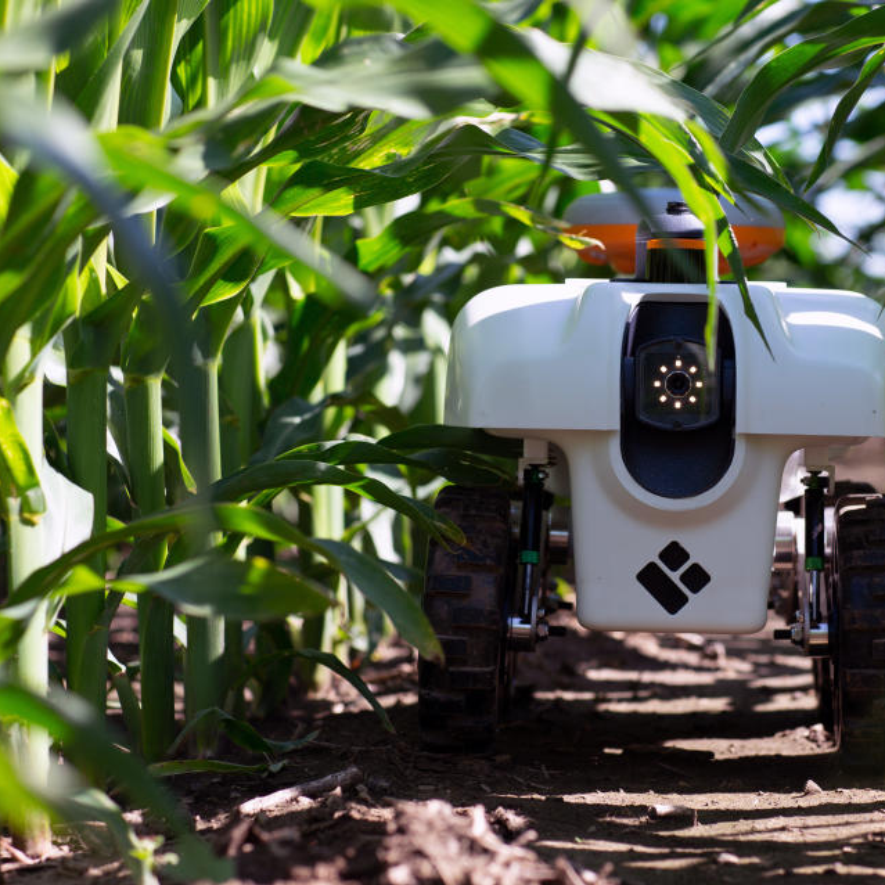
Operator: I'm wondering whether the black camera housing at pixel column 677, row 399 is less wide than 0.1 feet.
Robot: no
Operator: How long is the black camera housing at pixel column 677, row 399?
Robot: 0.5 feet
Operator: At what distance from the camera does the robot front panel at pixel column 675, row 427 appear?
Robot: 4.4 feet
